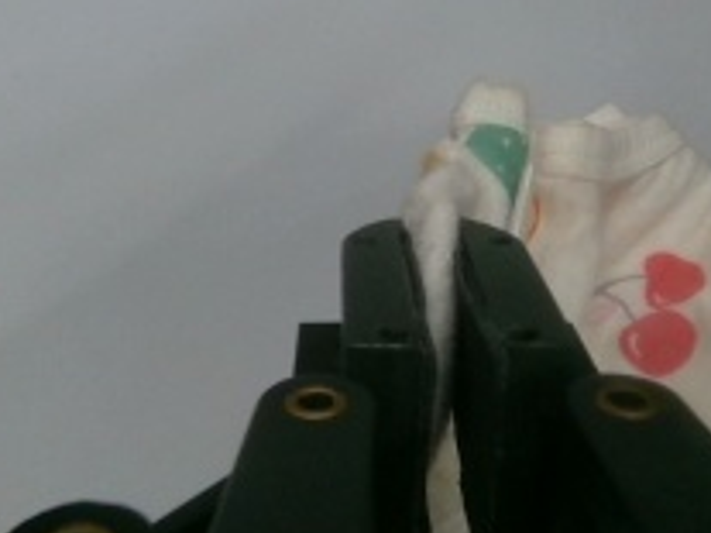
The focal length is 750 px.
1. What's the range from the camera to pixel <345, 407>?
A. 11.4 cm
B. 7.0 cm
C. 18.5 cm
B. 7.0 cm
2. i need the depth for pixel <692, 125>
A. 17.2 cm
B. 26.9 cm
B. 26.9 cm
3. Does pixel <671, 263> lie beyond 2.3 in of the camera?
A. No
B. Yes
B. Yes
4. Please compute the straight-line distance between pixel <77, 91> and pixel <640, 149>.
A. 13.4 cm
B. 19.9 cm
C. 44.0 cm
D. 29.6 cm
B. 19.9 cm
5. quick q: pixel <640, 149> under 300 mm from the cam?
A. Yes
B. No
A. Yes
